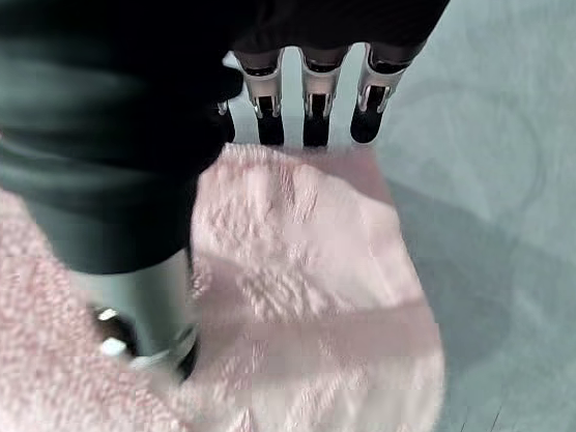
Prompt: dist point x=549, y=74 to point x=380, y=376, in cm?
Response: 28.2 centimetres

Prompt: What is the depth value of point x=549, y=74, in cm?
Response: 26.9 centimetres

Prompt: Pick the farther one: point x=357, y=338 or point x=517, y=234.
Response: Point x=517, y=234

Prompt: Find the distance between point x=75, y=152 and the camera. Measure in cm.
Response: 4.8 centimetres

Prompt: I want to know how far point x=32, y=196 is from the camera. Measure in cm.
Response: 4.9 centimetres

Prompt: In this image, is point x=438, y=248 over 50 centimetres away from the camera? True or false?
Response: False

Prompt: Tell me the distance from the viewpoint to point x=380, y=376. Measure in cm.
Response: 13.9 centimetres

Prompt: distance from point x=357, y=338 to point x=32, y=196, in cm?
Response: 12.7 centimetres

